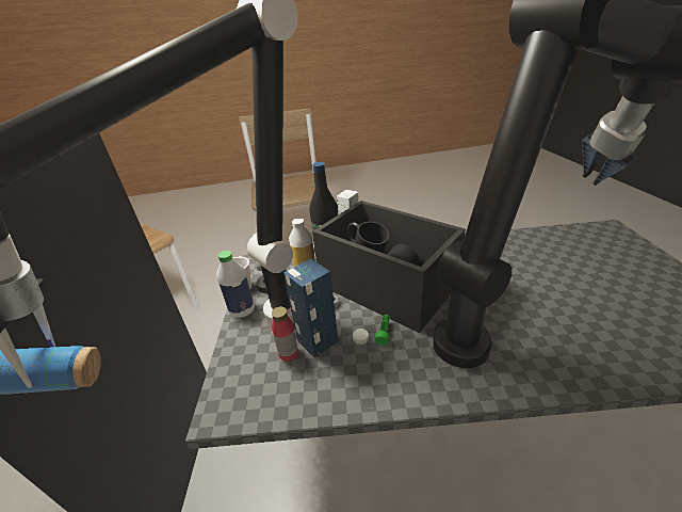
Of the two, pixel <204, 286> and the jar at <51, 369>, the farther is pixel <204, 286>.
Of the bottle at <301, 242> and pixel <259, 13>, the more remote from the camera is the bottle at <301, 242>.
In this photo, of pixel <325, 246> and pixel <177, 330>, the more distant one is pixel <177, 330>.
A straight line from pixel <177, 330> to the bottle at <301, 242> would be 0.62 m long.
Pixel <214, 328> is at a depth of 1.82 m.
From the viewpoint of this photo, pixel <290, 125> is 2.10 m away.
